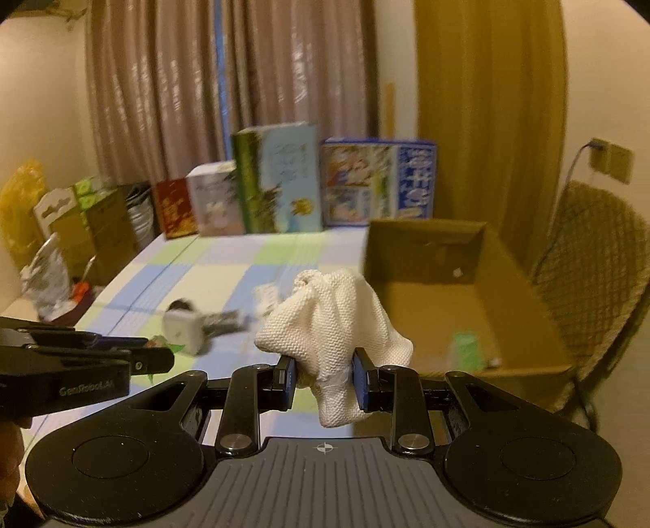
### I need to know which is nearer the camera, the spot at pixel <378, 345> or the spot at pixel <136, 175>.
The spot at pixel <378, 345>

### What distance is the spot at pixel <171, 312> from the camera at, in cm?
42.1cm

### Could you figure out which of the spot at pixel <153, 479> and the spot at pixel <311, 416> is farther away?
The spot at pixel <311, 416>

